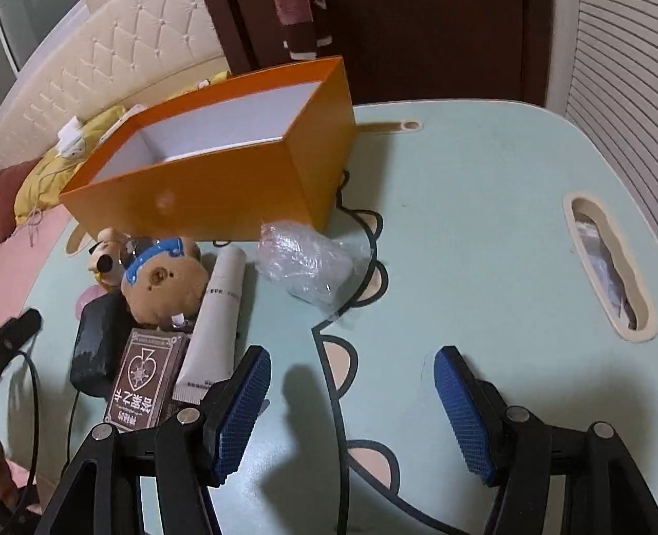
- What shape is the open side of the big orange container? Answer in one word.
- Rectangular
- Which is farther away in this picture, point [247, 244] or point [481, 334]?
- Point [247, 244].
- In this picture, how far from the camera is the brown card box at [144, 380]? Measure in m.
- 0.125 m.
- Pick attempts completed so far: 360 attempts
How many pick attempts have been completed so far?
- 360 attempts
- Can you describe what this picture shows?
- A black gripper with blue pads reaches over a pale green table holding an open orange box, a white tube, a small plush toy, a deck of cards and some crumpled clear plastic, with a bed behind it.
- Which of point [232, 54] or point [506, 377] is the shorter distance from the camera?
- Point [506, 377].
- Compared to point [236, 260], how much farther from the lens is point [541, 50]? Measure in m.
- 0.313 m.
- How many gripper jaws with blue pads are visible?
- There are two gripper jaws with blue pads.
